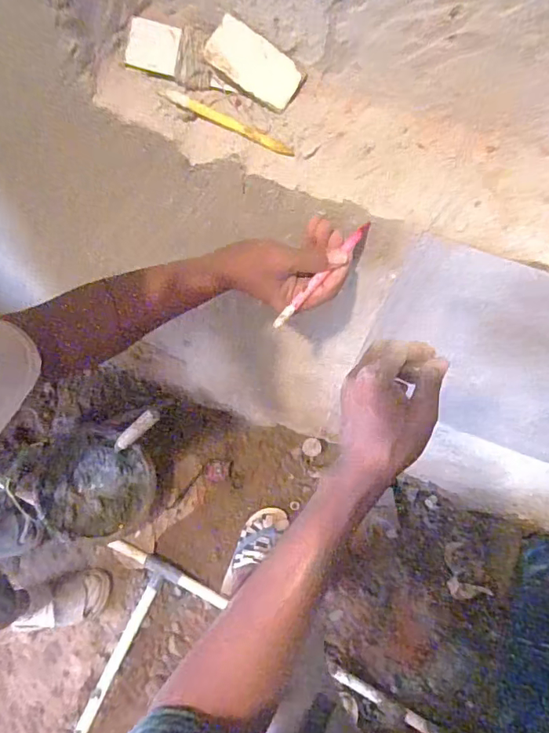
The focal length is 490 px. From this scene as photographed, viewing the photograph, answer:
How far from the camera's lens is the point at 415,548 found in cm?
132.5

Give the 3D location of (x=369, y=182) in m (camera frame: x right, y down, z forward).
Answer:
(0.091, -0.178, 0.473)

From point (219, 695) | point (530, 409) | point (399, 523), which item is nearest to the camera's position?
point (219, 695)

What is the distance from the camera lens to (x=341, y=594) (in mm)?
1271

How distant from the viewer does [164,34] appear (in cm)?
47.1

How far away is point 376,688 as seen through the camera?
3.870 ft

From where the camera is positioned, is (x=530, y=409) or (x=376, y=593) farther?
(x=376, y=593)

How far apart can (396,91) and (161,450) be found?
102.7 cm

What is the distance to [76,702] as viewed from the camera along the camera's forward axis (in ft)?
3.77

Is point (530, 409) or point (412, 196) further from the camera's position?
point (530, 409)

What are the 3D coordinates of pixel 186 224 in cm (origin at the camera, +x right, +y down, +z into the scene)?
(-10.5, -16.9, 58.3)

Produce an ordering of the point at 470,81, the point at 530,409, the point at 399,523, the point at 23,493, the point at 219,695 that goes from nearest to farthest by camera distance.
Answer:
the point at 219,695
the point at 470,81
the point at 530,409
the point at 23,493
the point at 399,523

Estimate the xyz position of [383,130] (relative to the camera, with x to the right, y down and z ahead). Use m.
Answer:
(0.108, -0.233, 0.483)

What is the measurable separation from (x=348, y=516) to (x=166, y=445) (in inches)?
38.04

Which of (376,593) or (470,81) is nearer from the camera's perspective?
(470,81)

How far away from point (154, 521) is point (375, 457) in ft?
3.37

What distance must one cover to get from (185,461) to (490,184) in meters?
1.05

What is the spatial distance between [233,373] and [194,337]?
14.2 cm

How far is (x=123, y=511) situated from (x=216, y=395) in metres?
0.37

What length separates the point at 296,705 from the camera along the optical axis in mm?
550

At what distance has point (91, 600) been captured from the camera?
1.20m

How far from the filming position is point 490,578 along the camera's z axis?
4.147ft

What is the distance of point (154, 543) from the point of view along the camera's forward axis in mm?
1279
